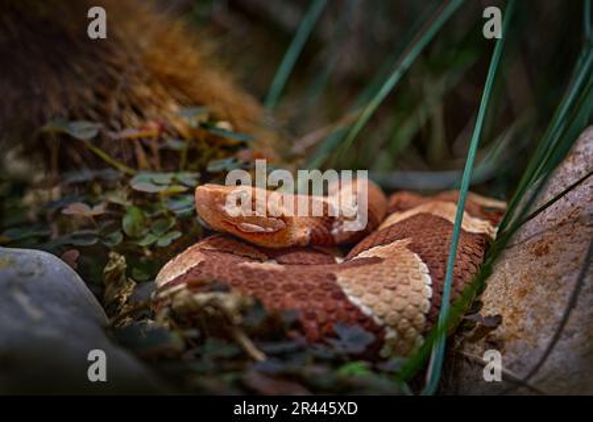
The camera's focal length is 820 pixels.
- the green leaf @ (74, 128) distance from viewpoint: 37 cm
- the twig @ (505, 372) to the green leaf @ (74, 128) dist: 21 cm
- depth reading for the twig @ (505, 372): 26 cm
